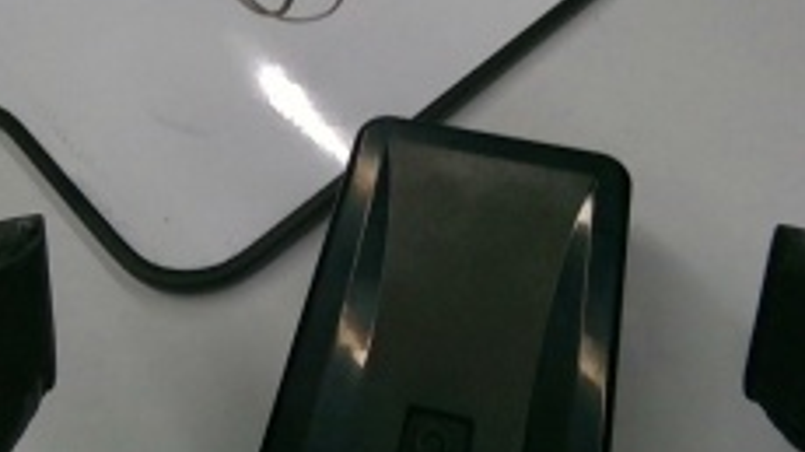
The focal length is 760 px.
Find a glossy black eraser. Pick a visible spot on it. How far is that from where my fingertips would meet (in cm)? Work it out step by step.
Where the fingertips would meet: pixel (380, 233), depth: about 11.2 cm
Glossy black eraser: pixel (446, 383), depth: about 11.4 cm
Ahead = object depth - fingertip depth = 11.4 - 11.2 = 0.2 cm
Right of the fingertips: about 1.0 cm
Down from the fingertips: about 2.3 cm
Distance = sqrt(ahead^2 + right^2 + down^2) = sqrt(0.2^2 + 1.0^2 + 2.3^2) = 2.5 cm
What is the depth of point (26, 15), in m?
0.19
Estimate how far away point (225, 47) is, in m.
0.18
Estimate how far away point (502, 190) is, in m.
0.13
